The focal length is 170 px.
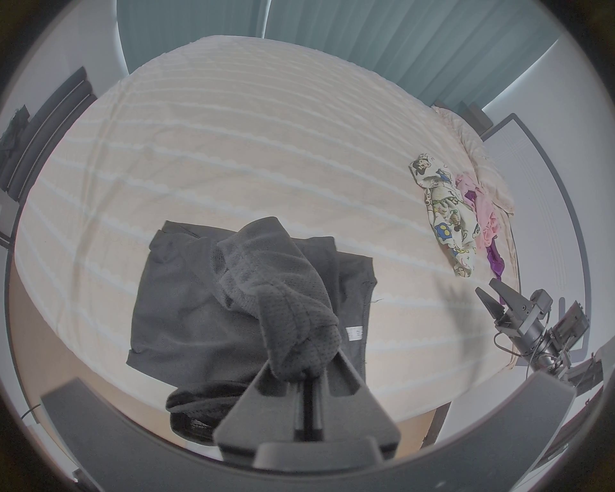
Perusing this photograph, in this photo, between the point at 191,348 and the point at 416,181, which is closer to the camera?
the point at 191,348

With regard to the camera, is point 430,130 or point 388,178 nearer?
point 388,178

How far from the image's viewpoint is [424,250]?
30.1 cm

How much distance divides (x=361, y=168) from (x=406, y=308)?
0.285 metres

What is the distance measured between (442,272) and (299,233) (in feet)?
1.062

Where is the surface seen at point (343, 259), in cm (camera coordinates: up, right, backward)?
(-2.0, 5.5, -23.8)

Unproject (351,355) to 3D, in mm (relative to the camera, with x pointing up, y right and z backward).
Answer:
(-156, 64, -206)

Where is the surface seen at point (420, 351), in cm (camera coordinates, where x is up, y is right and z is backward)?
(-19.6, 21.0, -23.7)

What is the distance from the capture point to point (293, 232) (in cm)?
23.7

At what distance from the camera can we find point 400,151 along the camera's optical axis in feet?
1.257

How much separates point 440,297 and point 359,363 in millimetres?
228

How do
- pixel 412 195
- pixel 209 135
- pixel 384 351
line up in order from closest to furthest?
pixel 384 351
pixel 209 135
pixel 412 195

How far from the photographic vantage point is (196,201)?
211 millimetres

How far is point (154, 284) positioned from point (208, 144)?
0.243 m

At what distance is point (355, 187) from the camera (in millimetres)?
294

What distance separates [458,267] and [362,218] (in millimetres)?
275

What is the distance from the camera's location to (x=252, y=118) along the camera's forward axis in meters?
0.284

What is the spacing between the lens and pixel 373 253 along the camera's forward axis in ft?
0.866

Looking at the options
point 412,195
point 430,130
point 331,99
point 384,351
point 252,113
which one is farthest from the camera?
point 430,130

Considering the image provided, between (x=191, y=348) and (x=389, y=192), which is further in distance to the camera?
(x=389, y=192)

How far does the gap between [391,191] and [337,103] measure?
1.011 ft

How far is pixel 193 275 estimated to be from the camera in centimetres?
16.8

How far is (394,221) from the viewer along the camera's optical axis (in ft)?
0.974
